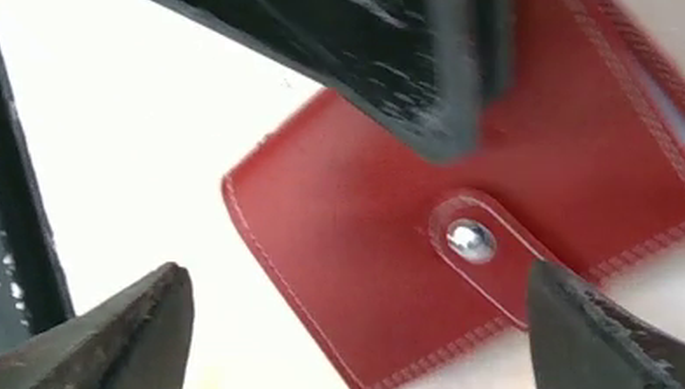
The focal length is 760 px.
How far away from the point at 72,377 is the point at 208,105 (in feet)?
0.436

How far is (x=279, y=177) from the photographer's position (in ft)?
0.637

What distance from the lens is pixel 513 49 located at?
165 mm

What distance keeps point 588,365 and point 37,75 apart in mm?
190

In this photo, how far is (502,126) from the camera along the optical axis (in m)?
0.171

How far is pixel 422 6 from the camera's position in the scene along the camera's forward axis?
0.126m

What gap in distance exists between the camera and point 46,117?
0.777 ft

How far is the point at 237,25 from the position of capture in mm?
138

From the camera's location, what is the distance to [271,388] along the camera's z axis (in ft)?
0.769

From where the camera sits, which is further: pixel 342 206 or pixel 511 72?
pixel 342 206

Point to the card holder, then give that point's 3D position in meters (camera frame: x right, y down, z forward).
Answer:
[590, 180], at (0.056, -0.003, 0.167)

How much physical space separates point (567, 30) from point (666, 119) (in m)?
0.030

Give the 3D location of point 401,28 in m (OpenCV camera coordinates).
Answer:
(0.011, -0.029, 0.132)

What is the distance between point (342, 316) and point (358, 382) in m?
0.019

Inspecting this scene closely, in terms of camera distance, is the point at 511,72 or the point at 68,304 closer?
the point at 511,72

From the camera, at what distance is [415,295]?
188 mm

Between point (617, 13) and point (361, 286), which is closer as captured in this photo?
point (617, 13)

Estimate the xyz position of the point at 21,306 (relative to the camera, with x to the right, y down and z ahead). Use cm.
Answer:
(-10.7, 3.7, 25.8)
